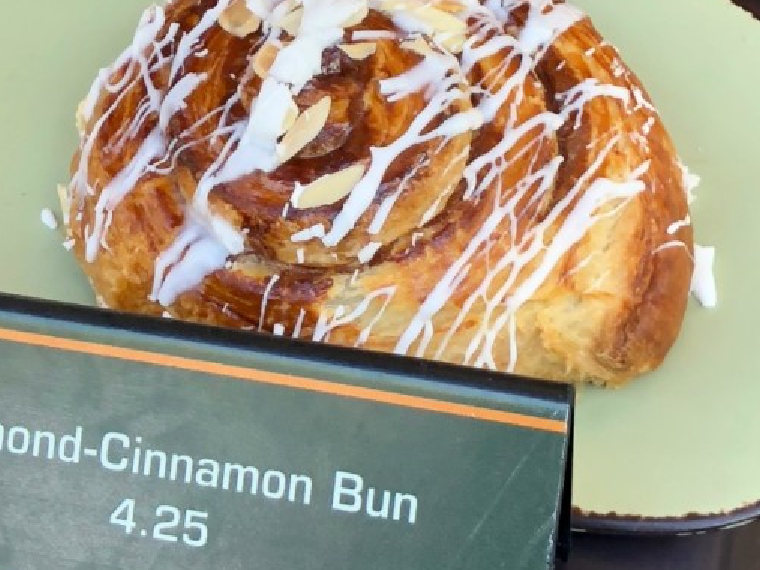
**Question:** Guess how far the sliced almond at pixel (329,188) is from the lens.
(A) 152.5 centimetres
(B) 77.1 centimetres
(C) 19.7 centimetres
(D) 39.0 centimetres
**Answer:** D

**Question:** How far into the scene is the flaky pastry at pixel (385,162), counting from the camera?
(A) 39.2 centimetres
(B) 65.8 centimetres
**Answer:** A

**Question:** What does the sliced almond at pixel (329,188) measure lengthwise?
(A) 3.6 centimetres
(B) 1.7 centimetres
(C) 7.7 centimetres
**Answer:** B

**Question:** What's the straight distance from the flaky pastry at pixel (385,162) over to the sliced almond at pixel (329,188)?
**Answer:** 1.3 centimetres

